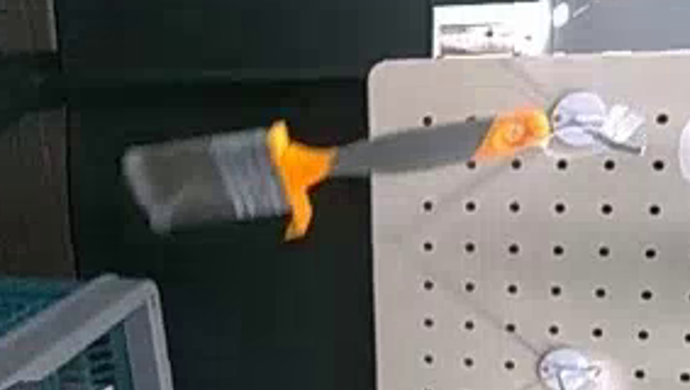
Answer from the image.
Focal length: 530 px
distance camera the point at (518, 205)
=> Looks like 34.7cm.
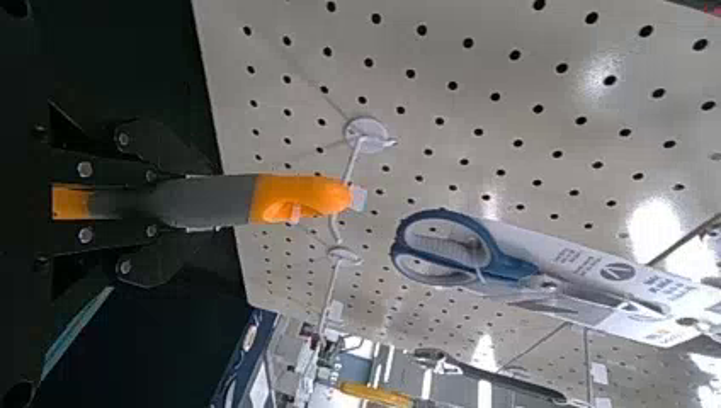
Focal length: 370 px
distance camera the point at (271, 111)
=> Looks like 29.6cm.
